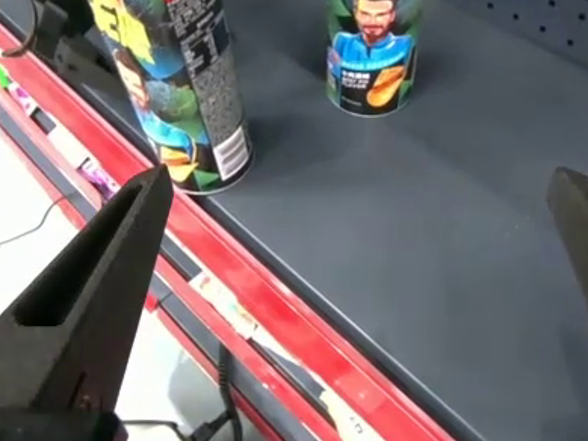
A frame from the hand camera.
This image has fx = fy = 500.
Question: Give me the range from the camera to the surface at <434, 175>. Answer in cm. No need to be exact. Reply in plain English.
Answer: Looking through the camera, the surface at <434, 175> is about 33cm away.

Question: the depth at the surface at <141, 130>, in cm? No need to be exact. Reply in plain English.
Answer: From the viewpoint of this photo, the surface at <141, 130> is 37cm away.

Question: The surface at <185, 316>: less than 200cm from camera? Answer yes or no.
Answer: yes

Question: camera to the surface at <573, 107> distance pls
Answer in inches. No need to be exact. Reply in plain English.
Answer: The distance from the camera to the surface at <573, 107> is 14in.

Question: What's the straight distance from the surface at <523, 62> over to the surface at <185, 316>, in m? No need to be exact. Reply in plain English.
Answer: The distance separating the surface at <523, 62> and the surface at <185, 316> is roughly 0.96m.

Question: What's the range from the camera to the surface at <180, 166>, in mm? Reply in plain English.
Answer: From where the picture was taken, the surface at <180, 166> is about 298mm away.

